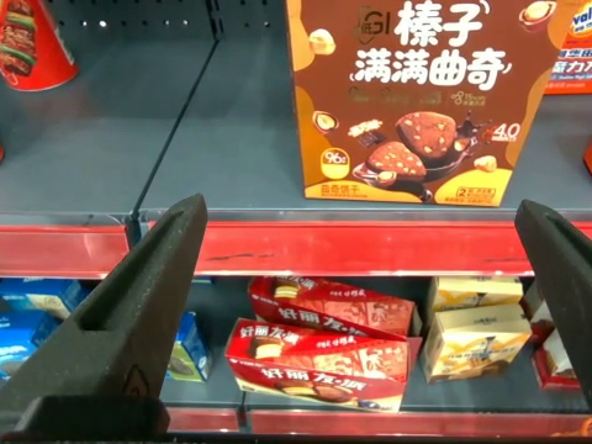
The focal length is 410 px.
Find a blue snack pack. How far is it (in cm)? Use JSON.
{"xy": [1, 337], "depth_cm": 52.9}
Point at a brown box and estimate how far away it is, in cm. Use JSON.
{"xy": [479, 337], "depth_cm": 52.3}
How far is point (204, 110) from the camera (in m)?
0.38
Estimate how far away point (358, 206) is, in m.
0.28
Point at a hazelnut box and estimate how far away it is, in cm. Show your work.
Position in the image: (421, 72)
Endpoints: (296, 102), (539, 102)
Size in the image = 539 − 296 = 243 px
True size ≈ 12.9 cm
Distance = focal length × true size / size in the image = 410 × 12.9 / 243 = 21.8 cm
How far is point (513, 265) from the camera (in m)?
0.28
